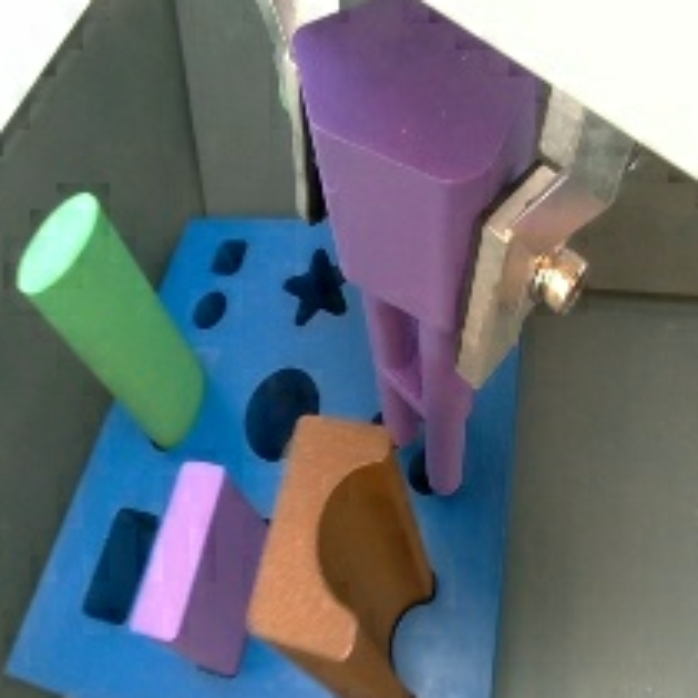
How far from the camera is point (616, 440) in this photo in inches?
10.96

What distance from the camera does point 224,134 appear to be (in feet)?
1.27

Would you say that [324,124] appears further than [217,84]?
No

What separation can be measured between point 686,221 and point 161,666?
1.077 feet

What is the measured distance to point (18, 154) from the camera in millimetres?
292

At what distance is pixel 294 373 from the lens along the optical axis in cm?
29.6

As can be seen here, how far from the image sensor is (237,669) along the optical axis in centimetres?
22.7

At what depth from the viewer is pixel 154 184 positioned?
1.217 ft

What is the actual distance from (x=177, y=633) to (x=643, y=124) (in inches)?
7.34

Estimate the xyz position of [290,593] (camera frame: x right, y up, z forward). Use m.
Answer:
(-0.015, -0.047, 0.131)

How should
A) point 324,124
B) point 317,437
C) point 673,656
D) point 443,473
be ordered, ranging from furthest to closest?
point 673,656, point 443,473, point 317,437, point 324,124

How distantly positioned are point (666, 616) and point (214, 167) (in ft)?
1.17

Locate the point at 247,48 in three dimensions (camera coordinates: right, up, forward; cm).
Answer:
(-7.0, 15.7, 36.9)

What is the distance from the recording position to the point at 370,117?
12.4 cm

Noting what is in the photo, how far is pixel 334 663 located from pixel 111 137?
308 mm

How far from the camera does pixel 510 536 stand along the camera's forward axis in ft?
0.89

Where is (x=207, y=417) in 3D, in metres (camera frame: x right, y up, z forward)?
(-0.079, -0.029, 0.293)

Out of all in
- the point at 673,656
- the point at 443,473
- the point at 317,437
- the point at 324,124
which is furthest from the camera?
the point at 673,656

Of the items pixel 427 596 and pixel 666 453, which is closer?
pixel 427 596

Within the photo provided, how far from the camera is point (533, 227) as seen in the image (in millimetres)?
113

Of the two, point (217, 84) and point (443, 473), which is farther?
point (217, 84)

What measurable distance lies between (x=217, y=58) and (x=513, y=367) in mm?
268

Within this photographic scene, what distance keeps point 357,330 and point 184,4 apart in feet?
0.76
